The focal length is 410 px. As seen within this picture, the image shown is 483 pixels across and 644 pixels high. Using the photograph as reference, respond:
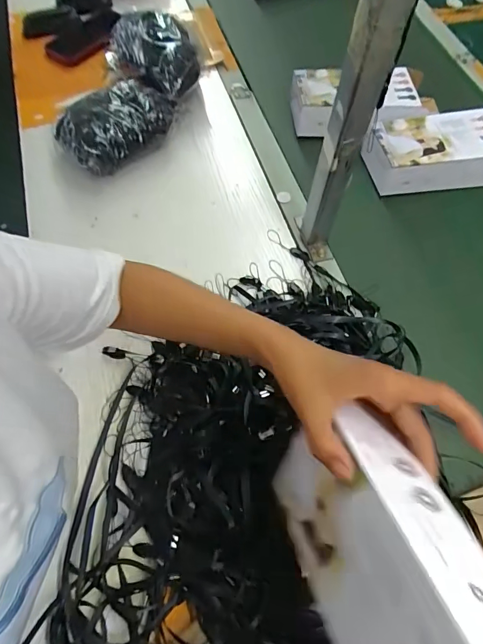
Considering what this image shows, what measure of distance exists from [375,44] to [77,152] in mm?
425

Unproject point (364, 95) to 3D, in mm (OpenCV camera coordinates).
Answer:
(109, -201, 365)

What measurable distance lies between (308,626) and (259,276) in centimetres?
37.3

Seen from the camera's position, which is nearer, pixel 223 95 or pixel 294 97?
pixel 294 97

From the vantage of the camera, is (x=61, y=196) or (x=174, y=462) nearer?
(x=174, y=462)

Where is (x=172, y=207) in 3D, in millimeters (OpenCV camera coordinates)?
(-104, -170, 614)

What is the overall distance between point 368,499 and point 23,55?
996 millimetres

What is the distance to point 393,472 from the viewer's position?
0.249 m

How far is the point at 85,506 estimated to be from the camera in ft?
1.376

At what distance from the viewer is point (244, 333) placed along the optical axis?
1.060 ft

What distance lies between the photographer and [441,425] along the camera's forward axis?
1.439ft

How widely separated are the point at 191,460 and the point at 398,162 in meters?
0.487

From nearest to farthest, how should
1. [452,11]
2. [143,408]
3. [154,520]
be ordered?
1. [154,520]
2. [143,408]
3. [452,11]

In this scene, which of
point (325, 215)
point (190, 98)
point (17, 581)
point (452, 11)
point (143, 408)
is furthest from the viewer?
point (452, 11)

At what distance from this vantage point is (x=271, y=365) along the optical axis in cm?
30.8

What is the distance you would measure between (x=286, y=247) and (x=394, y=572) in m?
0.430

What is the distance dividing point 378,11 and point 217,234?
0.333 m

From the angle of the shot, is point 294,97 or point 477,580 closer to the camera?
point 477,580

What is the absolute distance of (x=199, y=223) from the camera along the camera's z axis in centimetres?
61.0

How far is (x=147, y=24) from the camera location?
66.4cm

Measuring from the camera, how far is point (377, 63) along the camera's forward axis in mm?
336

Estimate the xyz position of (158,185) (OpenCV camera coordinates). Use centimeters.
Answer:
(-12.4, -20.4, 61.7)

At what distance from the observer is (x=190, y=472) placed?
0.393 m
